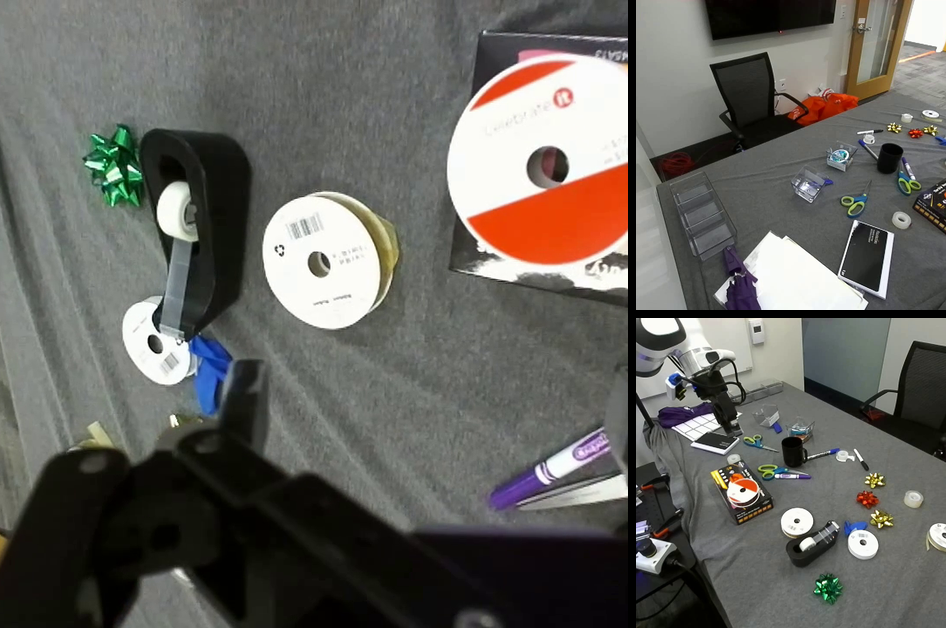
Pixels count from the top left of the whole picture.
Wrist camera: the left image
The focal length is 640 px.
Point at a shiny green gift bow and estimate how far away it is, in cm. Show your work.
Position in the image: (116, 165)
Endpoints: (108, 136), (119, 205)
Apparent span = sqrt((119 - 108)^2 + (205 - 136)^2) = 70 px
True span ≈ 5.8 cm
Depth = focal length * true span / apparent span = 640 * 5.8 / 70 = 53.0 cm
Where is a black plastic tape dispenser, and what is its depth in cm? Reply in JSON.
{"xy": [225, 209], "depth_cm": 49.4}
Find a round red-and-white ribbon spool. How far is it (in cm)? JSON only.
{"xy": [561, 209], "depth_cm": 31.2}
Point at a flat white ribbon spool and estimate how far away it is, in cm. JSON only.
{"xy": [148, 358], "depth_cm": 62.5}
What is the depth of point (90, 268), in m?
0.651
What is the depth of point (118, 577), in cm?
11.0
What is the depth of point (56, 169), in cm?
62.9
